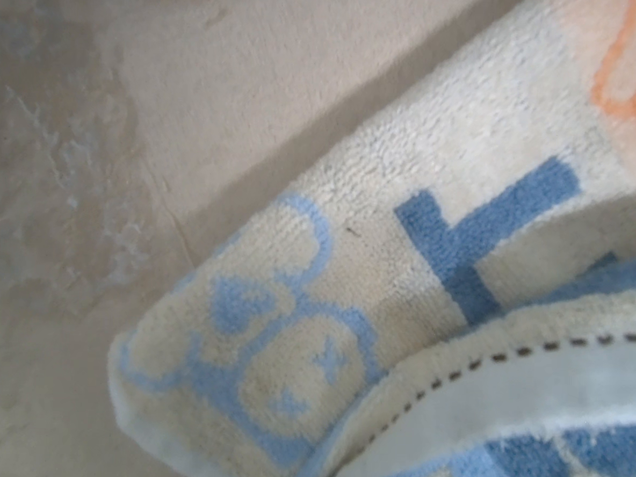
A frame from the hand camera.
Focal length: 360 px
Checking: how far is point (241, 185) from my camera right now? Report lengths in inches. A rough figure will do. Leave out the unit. 4
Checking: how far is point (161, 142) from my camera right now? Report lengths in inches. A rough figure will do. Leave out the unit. 4
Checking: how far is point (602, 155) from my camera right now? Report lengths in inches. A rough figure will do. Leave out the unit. 3
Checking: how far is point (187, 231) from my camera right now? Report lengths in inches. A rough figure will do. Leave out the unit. 4
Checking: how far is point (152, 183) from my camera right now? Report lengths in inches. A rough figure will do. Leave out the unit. 4
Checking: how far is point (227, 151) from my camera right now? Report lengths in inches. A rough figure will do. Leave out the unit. 4
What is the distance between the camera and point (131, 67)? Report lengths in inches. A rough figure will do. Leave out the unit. 4
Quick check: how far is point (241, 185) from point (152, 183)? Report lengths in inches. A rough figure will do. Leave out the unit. 1
